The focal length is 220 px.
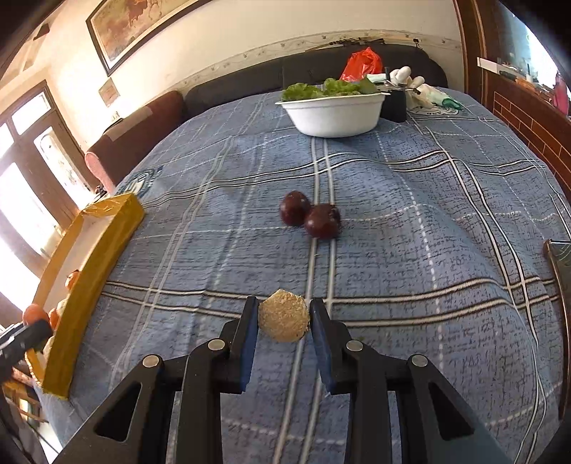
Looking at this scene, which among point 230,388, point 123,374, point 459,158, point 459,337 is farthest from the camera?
point 459,158

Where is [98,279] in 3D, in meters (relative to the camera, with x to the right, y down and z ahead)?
(-0.233, 0.041, 0.203)

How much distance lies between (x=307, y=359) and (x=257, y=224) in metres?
0.12

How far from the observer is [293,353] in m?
0.12

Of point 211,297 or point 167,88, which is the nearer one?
point 211,297

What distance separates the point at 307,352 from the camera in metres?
0.12

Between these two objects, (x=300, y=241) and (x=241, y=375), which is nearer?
(x=241, y=375)

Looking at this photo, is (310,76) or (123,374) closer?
(123,374)

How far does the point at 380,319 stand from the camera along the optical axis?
0.12 meters

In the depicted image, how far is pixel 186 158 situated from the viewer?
1.237 feet

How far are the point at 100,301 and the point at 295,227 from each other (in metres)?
0.25

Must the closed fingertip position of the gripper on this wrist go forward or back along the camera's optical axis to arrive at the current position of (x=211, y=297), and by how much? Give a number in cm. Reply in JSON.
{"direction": "forward", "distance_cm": 3.1}

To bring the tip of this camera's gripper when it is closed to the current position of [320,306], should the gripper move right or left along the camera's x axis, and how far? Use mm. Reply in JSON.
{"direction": "right", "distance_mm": 19}

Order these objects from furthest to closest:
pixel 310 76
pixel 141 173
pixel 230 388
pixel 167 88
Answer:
pixel 167 88
pixel 310 76
pixel 141 173
pixel 230 388

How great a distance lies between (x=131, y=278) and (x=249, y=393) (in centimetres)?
18.6

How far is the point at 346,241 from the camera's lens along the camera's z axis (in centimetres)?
15.9

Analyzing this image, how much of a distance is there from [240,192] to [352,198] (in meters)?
0.12

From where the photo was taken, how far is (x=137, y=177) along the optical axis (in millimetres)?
410

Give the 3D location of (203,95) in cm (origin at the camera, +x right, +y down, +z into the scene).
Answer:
(-58.6, -112.7, 127.4)

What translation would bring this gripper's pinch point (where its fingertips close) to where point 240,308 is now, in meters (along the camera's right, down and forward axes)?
(-0.030, 0.007, 0.019)

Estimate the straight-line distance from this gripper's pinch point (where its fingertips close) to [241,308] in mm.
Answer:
36

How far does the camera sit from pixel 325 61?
965 mm

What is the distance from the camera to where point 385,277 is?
0.435ft

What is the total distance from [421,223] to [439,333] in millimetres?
82

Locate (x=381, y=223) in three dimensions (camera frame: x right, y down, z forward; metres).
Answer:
(0.078, -0.018, 0.159)

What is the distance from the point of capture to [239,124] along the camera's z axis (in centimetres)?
42.5

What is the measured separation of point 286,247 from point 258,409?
0.12 meters
